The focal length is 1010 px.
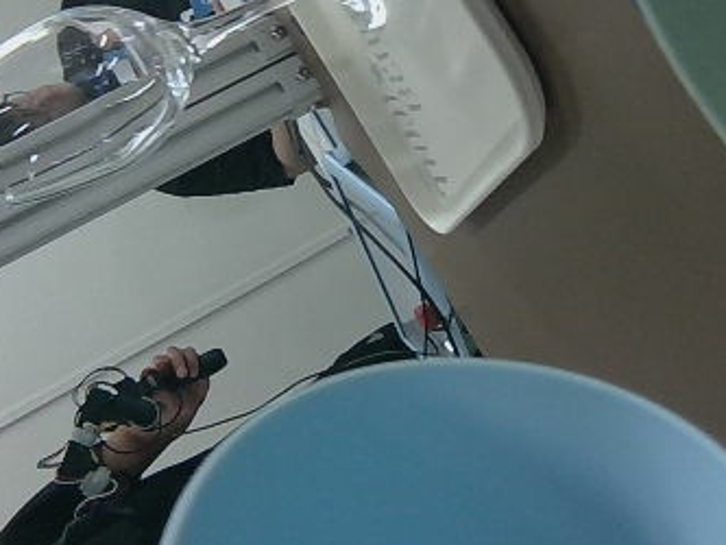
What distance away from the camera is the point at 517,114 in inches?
17.58

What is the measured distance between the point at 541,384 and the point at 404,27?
0.37 m

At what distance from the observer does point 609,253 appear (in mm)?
468

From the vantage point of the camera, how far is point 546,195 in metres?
0.51

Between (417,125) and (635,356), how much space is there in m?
0.18

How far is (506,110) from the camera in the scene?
1.499 ft

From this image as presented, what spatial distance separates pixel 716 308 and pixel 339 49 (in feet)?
1.08

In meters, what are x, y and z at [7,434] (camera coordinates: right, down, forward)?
(-0.820, 0.372, 2.406)

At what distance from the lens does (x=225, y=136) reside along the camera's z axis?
670 millimetres

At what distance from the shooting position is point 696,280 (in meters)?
0.40

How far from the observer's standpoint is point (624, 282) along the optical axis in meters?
0.47

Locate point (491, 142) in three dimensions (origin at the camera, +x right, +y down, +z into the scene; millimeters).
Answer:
(63, -64, 495)

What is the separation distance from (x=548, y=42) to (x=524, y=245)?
0.17 metres

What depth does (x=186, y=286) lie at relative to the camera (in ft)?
8.28

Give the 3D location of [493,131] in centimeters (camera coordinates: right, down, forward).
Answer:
(6.3, -6.8, 48.5)

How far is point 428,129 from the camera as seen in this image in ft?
1.86
